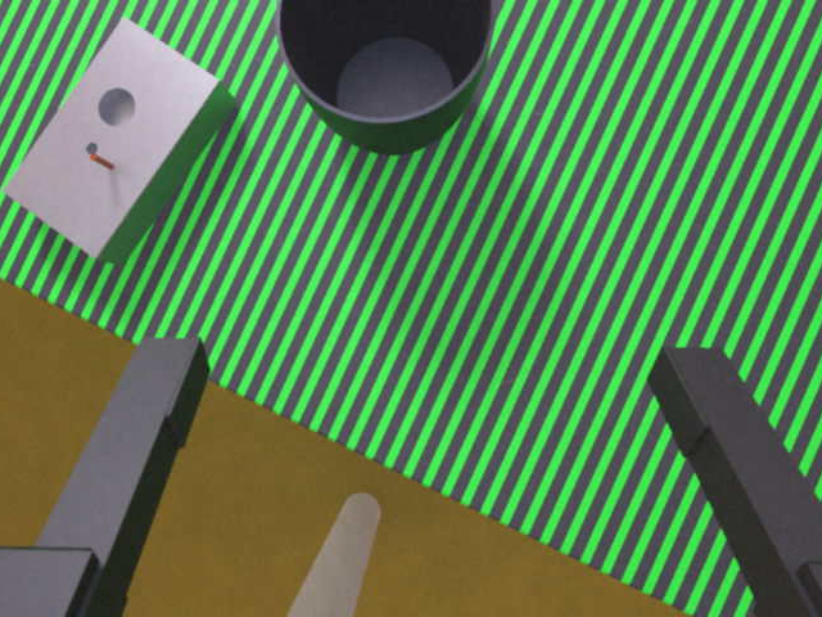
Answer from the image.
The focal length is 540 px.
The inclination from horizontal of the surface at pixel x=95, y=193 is 0°.
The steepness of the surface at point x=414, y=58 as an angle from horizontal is 0°.
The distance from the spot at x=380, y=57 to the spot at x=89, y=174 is 8.2 in.
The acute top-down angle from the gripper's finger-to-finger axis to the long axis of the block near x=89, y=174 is 56°.
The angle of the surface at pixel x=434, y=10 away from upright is 13°.
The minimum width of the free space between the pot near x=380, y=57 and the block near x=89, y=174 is 2.3 in.
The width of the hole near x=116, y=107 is 1.0 in.
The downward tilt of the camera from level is 86°.
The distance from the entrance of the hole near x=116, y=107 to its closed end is 0.4 in.
